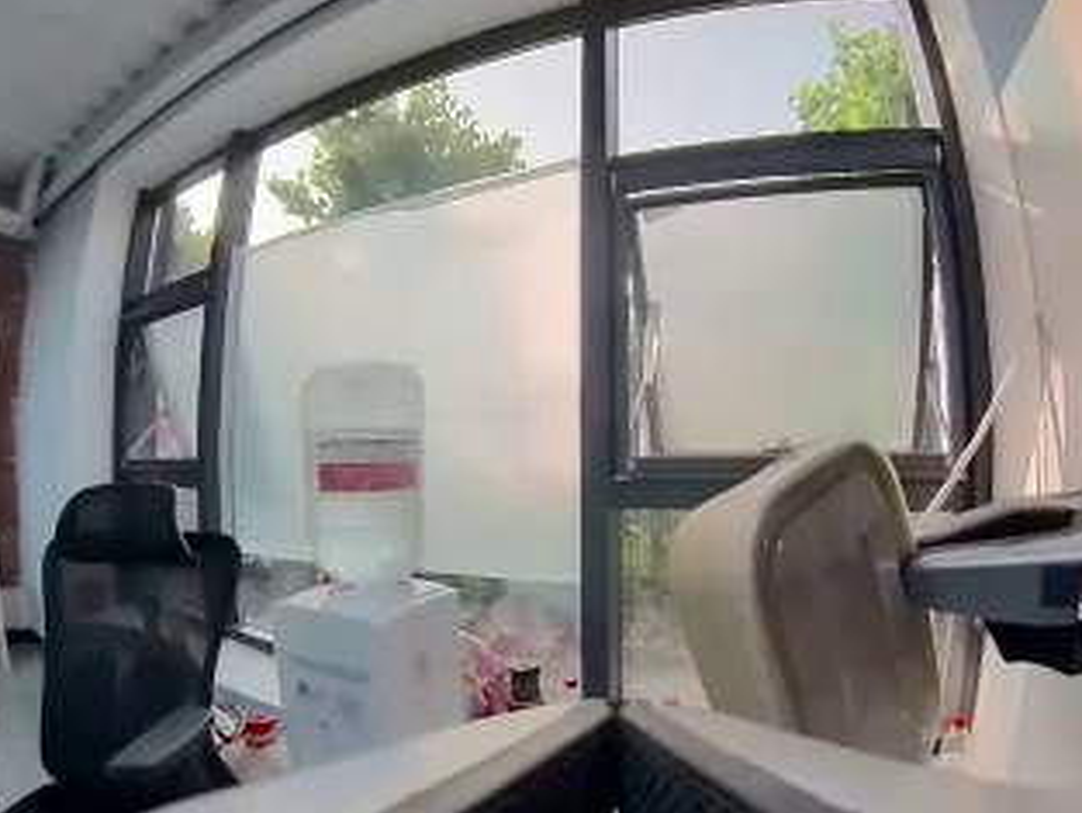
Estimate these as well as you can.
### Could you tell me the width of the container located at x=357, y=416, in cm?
About 23.5 cm across.

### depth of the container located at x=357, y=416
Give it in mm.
About 1007 mm.

